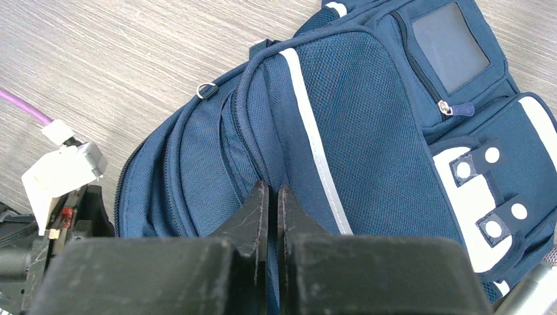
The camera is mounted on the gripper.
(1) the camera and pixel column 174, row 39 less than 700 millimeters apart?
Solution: Yes
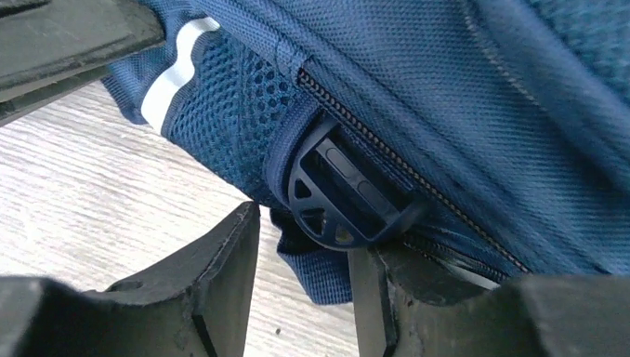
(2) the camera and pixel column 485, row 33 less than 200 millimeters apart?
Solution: Yes
